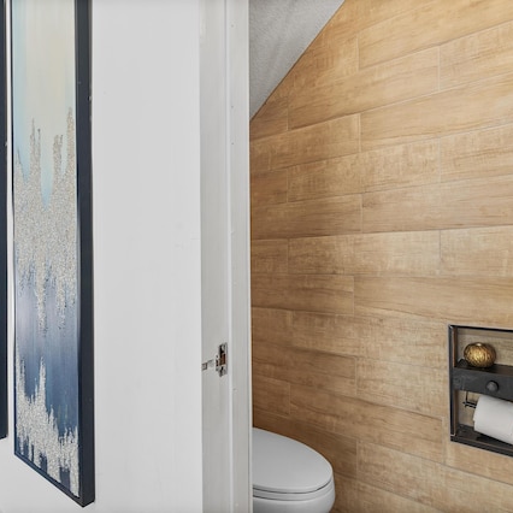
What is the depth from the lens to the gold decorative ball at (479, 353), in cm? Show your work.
Edges: (463, 355), (496, 355)
Real size across the line of sight ≈ 11.7 cm
Apparent size = 496 − 463 = 33 px
Focal length ≈ 400 px
Distance = focal length × real size / apparent size = 400 × 11.7 / 33 = 141.8 cm
